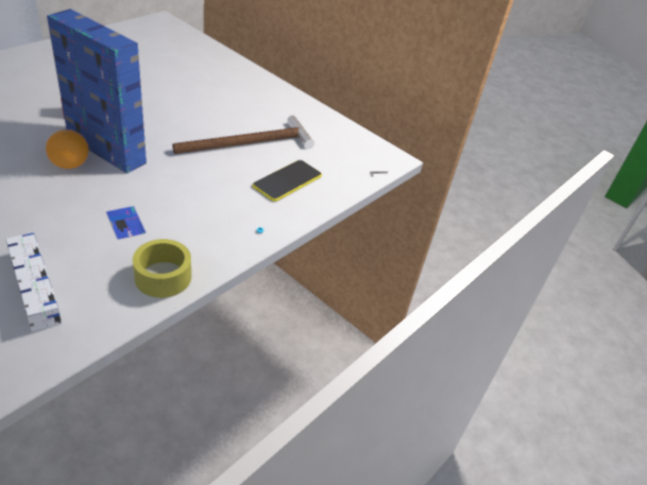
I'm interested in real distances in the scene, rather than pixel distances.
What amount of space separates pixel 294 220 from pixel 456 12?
0.63m

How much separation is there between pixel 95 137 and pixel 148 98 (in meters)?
0.27

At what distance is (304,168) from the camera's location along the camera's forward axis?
1.38 m

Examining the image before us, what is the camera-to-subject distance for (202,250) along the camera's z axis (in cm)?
115.4

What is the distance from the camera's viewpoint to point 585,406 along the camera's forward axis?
2100mm

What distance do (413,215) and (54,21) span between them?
104.8 centimetres

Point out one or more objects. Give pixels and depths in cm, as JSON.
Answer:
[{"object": "phone", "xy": [287, 180], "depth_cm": 133.6}, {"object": "hammer", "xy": [248, 138], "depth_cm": 141.4}, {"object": "card", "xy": [125, 222], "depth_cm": 118.3}]

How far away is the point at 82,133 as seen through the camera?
4.314ft

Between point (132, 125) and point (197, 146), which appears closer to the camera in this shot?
point (132, 125)

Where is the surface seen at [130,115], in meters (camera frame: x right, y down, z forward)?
(-0.382, -0.252, 1.218)

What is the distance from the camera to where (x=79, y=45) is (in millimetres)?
1163

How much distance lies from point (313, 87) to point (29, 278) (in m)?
1.09

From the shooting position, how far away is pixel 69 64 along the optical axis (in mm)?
1214

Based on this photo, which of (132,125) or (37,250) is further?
(132,125)

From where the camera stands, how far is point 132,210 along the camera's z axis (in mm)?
1210

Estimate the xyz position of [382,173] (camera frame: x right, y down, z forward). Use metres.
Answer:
(0.137, -0.159, 1.417)

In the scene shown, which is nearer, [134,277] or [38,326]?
[38,326]

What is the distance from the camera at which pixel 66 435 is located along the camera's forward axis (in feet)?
5.83
